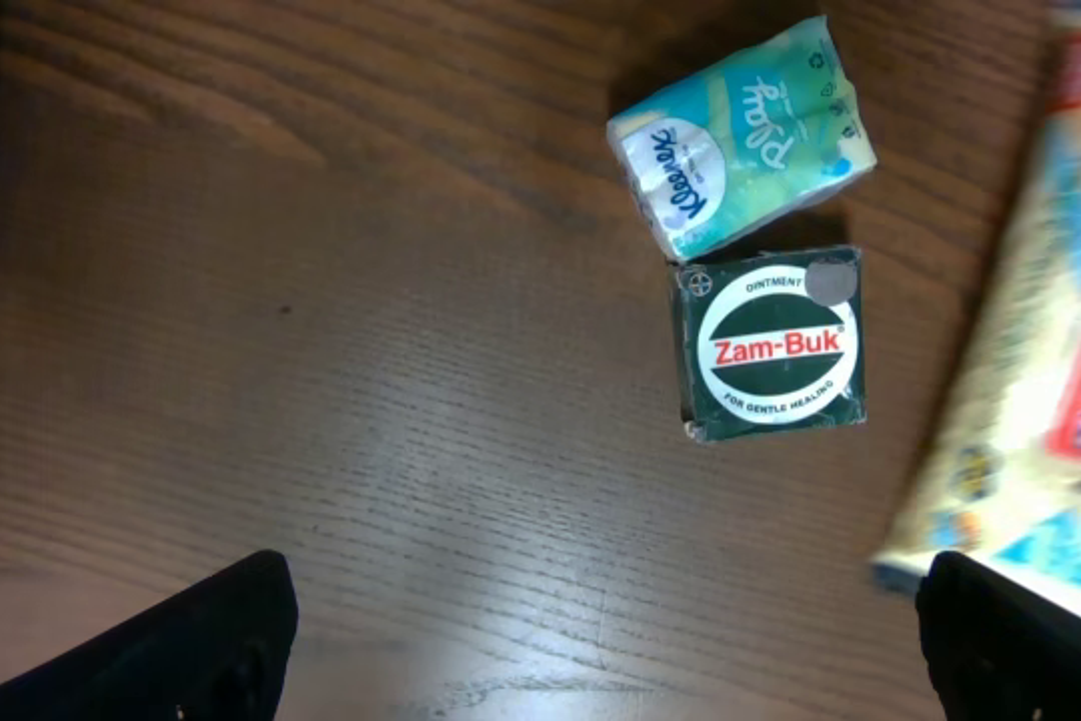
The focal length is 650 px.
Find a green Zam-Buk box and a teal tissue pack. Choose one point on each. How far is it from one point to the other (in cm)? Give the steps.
Green Zam-Buk box: at (763, 309), depth ≈ 22.2 cm
Teal tissue pack: at (741, 143), depth ≈ 20.2 cm
Difference in the image plane ≈ 5.2 cm
Depth difference = 22.2 - 20.2 = 2.0 cm
Total distance = sqrt(difference in the image plane^2 + depth difference^2) = sqrt(5.2^2 + 2.0^2) = 5.6 cm
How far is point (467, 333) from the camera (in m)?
0.243
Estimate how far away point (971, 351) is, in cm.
25.3
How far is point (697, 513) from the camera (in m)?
0.261
